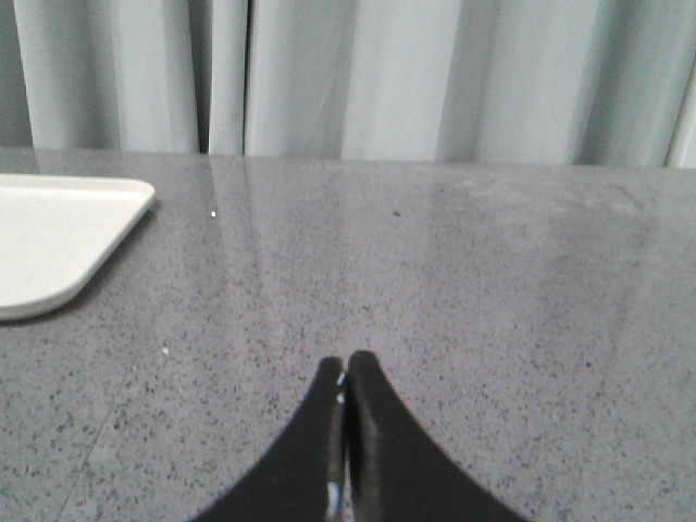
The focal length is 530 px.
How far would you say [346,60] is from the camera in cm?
62.6

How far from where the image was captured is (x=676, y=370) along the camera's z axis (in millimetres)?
284

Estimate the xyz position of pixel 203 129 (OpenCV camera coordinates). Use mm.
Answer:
(-170, -143, 649)

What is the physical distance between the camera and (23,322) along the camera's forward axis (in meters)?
0.294

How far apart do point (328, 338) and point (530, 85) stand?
1.585 ft

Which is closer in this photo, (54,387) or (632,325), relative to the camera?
(54,387)

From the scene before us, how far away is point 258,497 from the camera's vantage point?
6.5 cm

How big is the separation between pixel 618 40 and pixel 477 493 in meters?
0.703

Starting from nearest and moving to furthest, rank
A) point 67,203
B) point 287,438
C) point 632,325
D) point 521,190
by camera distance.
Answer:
point 287,438 → point 632,325 → point 67,203 → point 521,190

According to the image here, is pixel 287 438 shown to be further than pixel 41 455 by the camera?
No

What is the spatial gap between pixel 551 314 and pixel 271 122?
417 mm

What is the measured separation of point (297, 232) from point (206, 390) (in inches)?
8.06

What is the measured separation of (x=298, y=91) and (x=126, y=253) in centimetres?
32.7

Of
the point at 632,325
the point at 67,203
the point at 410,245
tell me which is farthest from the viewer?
the point at 67,203

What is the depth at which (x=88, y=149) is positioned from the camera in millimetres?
636

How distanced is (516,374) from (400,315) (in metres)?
0.076

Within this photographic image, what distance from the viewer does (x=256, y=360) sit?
0.273 m

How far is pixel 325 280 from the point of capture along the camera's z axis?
360mm

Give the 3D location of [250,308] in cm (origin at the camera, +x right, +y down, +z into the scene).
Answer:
(-5.6, 3.6, 32.0)

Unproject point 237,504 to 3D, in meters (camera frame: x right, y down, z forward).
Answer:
(-0.013, 0.030, 0.064)

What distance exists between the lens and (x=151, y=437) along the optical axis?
8.74 inches

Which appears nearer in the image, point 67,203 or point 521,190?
point 67,203

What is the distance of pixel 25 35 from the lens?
0.577 m
